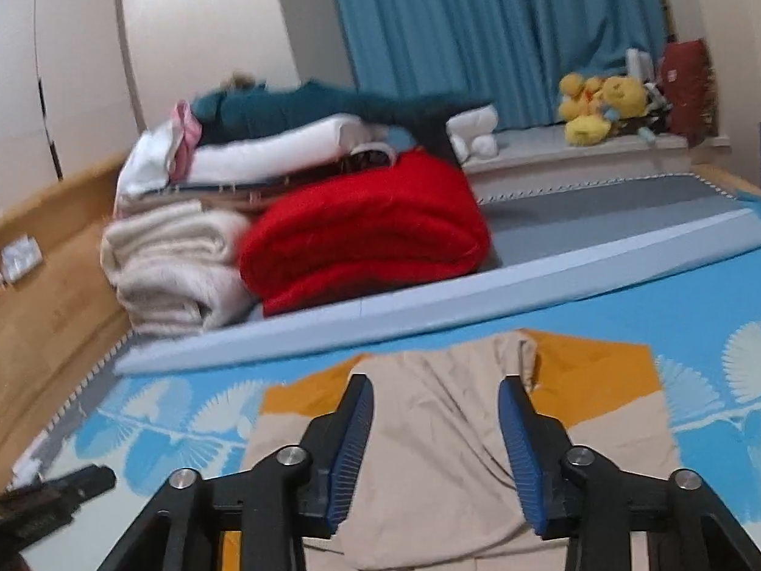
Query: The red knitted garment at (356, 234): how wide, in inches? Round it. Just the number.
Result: 10
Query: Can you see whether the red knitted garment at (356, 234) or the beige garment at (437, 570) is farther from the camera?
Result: red knitted garment
